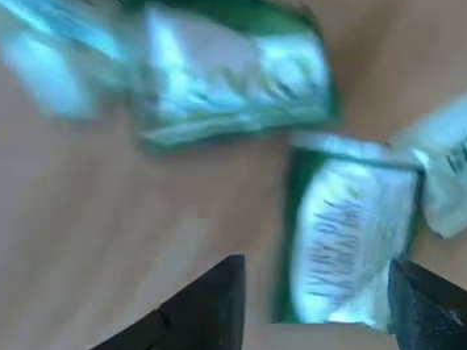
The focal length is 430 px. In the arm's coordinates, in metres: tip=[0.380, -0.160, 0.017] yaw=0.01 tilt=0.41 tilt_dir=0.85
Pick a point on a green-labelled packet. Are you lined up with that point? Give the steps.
Green-labelled packet: pixel (230, 71)
Spot straight below the gripper: (313, 275)
Error right in the image ~ -0.023 m
Error up in the image ~ 0.053 m
Image right, in the arm's axes = (cos(yaw), sin(yaw)) = (cos(0.01), sin(0.01)) = (1.000, 0.010)
Image up, in the arm's axes = (-sin(yaw), cos(yaw)) = (-0.010, 1.000)
Move = error right * image right + error up * image up = -0.023 * (1.000, 0.010) + 0.053 * (-0.010, 1.000) = (-0.024, 0.053) m
New position = tip + move = (0.380, -0.160) + (-0.024, 0.053) = (0.356, -0.107) m
Distance to move = sqrt((-0.024)**2 + 0.053**2) = 0.058 m
Lined up (within 0.02 m)? 0.058 >= 0.02, so no
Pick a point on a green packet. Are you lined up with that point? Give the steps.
Green packet: pixel (353, 182)
Spot straight below the gripper: (313, 275)
Error right in the image ~ 0.011 m
Error up in the image ~ 0.026 m
Image right, in the arm's axes = (cos(yaw), sin(yaw)) = (cos(0.01), sin(0.01)) = (1.000, 0.010)
Image up, in the arm's axes = (-sin(yaw), cos(yaw)) = (-0.010, 1.000)
Move = error right * image right + error up * image up = 0.011 * (1.000, 0.010) + 0.026 * (-0.010, 1.000) = (0.011, 0.026) m
New position = tip + move = (0.380, -0.160) + (0.011, 0.026) = (0.391, -0.134) m
Distance to move = sqrt(0.011**2 + 0.026**2) = 0.028 m
Lined up (within 0.02 m)? 0.028 >= 0.02, so no
